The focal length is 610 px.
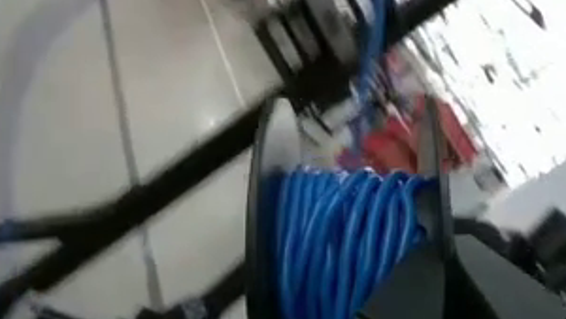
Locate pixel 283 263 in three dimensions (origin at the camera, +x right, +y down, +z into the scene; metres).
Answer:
(0.001, 0.020, 0.118)

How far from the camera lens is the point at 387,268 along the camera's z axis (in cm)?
10.7

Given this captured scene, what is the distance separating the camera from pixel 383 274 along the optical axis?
0.107 metres

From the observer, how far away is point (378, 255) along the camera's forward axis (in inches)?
4.33

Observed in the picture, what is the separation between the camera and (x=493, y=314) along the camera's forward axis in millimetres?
70

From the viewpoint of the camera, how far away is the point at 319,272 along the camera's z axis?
0.113 metres

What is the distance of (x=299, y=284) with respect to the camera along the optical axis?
11.5 centimetres

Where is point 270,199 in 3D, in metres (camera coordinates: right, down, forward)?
(-0.002, 0.008, 0.125)

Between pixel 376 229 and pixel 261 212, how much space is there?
0.023 metres

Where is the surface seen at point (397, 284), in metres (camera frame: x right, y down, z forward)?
(0.015, 0.017, 0.081)

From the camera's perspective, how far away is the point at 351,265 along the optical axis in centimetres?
11.1

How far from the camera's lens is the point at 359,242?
0.113m

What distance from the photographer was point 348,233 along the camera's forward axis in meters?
0.113
